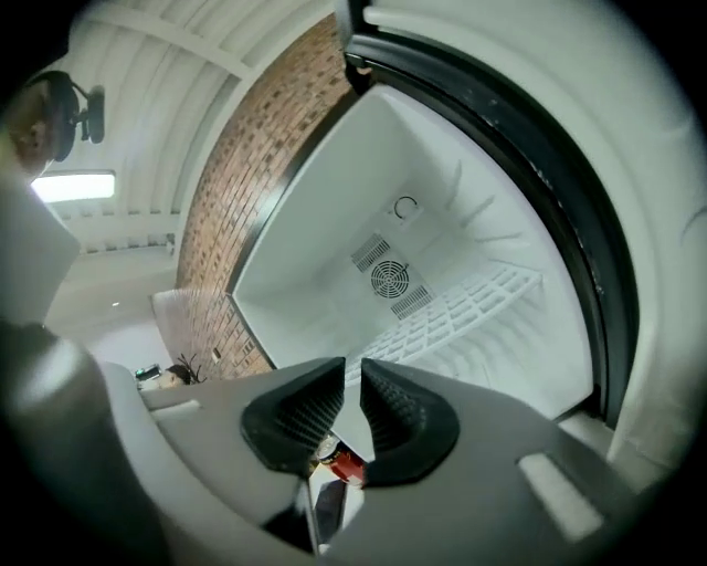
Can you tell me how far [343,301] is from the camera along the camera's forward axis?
16.43 inches

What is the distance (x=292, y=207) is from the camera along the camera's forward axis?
19.3cm

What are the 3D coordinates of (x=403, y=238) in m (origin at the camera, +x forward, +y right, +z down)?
(0.332, 0.103, -0.078)

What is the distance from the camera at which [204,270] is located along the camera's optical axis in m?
0.98

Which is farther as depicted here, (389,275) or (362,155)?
(389,275)

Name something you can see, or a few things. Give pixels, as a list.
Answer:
- shelf [465, 316]

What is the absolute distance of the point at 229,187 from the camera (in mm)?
748

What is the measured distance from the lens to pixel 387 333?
37.2 cm

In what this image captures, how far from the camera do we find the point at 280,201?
182mm

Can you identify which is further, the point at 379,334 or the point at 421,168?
the point at 379,334

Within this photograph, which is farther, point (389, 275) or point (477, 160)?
point (389, 275)

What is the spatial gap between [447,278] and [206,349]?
2.08 metres

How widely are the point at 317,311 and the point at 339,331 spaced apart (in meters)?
0.07

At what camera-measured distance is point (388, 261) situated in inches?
13.89

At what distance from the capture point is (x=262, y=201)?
0.66 meters

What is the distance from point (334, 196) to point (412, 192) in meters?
0.17

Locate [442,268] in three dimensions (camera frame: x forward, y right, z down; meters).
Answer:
(0.311, 0.177, -0.016)

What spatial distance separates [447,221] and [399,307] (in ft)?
0.67
